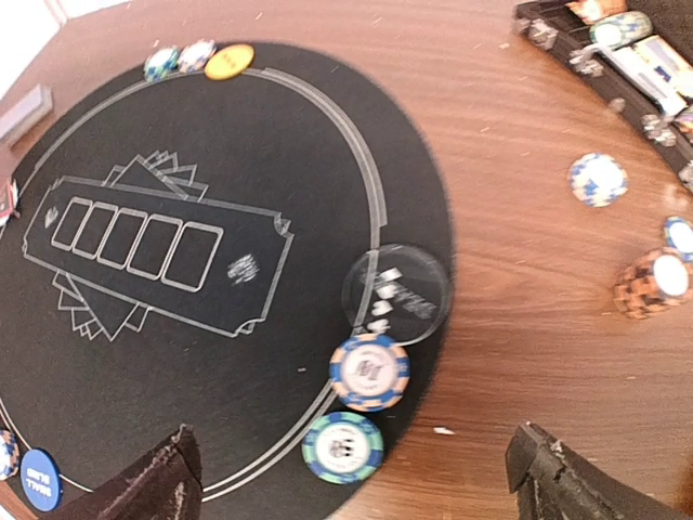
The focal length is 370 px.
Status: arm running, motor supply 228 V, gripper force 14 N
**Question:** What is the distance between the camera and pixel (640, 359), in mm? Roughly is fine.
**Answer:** 189 mm.

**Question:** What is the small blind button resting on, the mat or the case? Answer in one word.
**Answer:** Mat

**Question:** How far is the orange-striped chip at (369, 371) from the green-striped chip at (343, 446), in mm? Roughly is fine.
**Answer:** 44 mm.

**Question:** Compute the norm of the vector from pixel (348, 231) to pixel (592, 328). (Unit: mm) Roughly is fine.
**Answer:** 175 mm.

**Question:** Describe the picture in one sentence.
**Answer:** A round black poker mat lies on a wooden table with poker chips and round buttons scattered on and around it, an open dark case at the top right, and two dark gripper fingers at the bottom edge.

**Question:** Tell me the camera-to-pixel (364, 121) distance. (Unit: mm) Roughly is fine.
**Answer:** 275 mm.

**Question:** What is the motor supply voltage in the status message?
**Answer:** 228 V

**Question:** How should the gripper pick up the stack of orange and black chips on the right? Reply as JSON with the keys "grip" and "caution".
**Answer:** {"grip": "close gently around the sides of the stack", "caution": "keep the stack upright and move slowly so the chips do not slide apart"}

